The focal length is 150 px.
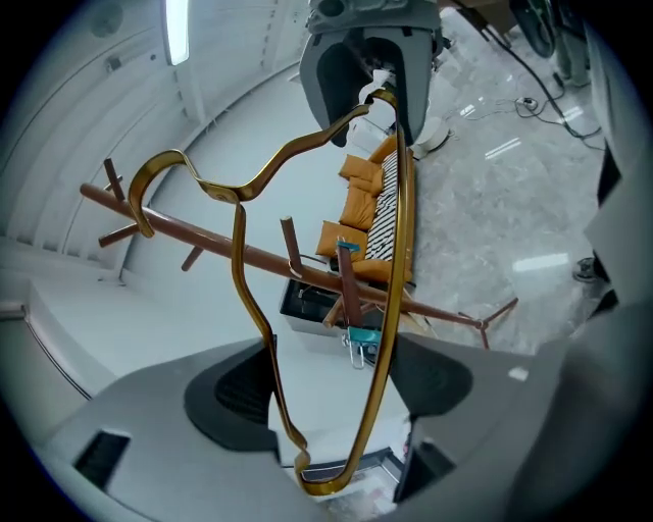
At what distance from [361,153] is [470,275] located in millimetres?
2244

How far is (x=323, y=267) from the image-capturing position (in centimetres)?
162.2

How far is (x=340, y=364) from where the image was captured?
120.8cm

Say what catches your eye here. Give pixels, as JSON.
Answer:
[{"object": "hanger", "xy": [245, 266]}]

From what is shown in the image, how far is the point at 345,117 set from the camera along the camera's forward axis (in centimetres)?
9.8

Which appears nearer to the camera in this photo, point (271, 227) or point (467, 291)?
point (467, 291)

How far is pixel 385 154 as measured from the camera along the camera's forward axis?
5.629ft

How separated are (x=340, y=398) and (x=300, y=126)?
3093mm

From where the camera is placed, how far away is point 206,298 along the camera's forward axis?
1188 millimetres

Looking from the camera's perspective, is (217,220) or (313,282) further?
(217,220)

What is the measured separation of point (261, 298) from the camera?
136.1 cm

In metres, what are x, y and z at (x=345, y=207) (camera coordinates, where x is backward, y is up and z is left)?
(-1.708, 0.611, -0.190)

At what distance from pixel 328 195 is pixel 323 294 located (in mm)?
1191

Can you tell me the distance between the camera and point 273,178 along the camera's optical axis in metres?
1.560

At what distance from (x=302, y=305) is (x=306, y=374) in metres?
0.620

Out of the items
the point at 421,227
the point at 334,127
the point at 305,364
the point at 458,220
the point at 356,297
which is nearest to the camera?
the point at 334,127

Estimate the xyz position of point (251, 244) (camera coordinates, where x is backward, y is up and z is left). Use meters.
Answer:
(-1.397, 0.160, 0.746)

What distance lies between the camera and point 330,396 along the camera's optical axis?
0.928 metres
